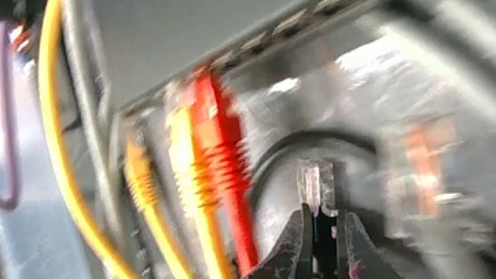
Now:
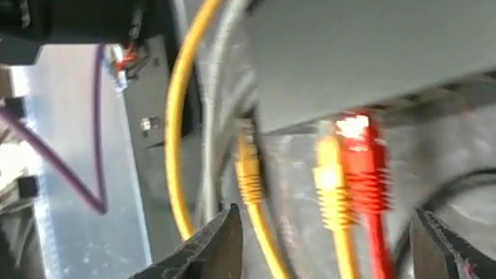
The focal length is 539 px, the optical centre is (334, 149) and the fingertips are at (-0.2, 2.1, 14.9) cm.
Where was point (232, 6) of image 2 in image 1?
out of view
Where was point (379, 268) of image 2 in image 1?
[245, 254]
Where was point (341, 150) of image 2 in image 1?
[193, 122]
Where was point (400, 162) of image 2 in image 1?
[273, 131]
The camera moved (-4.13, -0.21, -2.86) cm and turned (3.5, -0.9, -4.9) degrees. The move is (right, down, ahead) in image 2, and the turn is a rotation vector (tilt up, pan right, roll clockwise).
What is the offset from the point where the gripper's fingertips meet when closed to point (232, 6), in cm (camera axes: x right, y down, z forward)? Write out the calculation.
Match in image 1: out of view, so can't triangulate
Depth ≈ 21.3 cm
Right of the camera = (x - centre x) * depth / focal length = (232 - 334) * 21.3 / 539 = -4.0 cm
Down from the camera = (y - centre y) * depth / focal length = (6 - 149) * 21.3 / 539 = -5.7 cm
From the fingertips = (right, down, depth) - fingertips = (-4.0, -5.7, 21.3) - (-0.2, 2.1, 14.9) = (-3.8, -7.8, 6.4) cm
Between the fingers? no
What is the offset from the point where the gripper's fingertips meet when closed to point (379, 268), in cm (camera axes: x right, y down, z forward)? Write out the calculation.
Match in image 1: (245, 254)
Lens distortion: small
With the camera's turn undone = (245, 254) rotated by (-3.5, 0.9, 4.9) degrees = (242, 281)
Parallax in x = 242 - 379 = -137 px
Pixels from centre = 242 - 334 = -92 px
Depth = (focal length * move right - pixels from centre * move ahead) / parallax = (539 * (-4.13) - (-92) * (-2.86)) / (-137) = (-2226.07 - 263.12) / (-137) = -2489.19 / (-137) = 18.2 cm
Right of the camera = (x - centre x) * depth / focal length = (379 - 334) * 18.2 / 539 = 1.5 cm
Down from the camera = (y - centre y) * depth / focal length = (268 - 149) * 18.2 / 539 = 4.0 cm
From the fingertips = (right, down, depth) - fingertips = (1.5, 4.0, 18.2) - (-0.2, 2.1, 14.9) = (1.7, 1.9, 3.3) cm
Between the fingers? no
